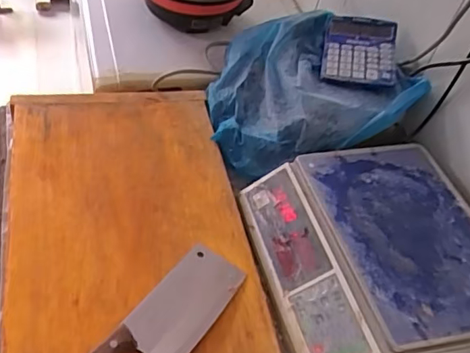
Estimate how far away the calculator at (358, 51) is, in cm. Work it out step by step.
Edge pixels: (322, 51), (395, 51)
Physical span ~ 12.7 cm
Apparent span = 395 - 322 = 73 px
Focal length ~ 500 px
Depth = focal length * physical span / apparent span = 500 * 12.7 / 73 = 87.0 cm
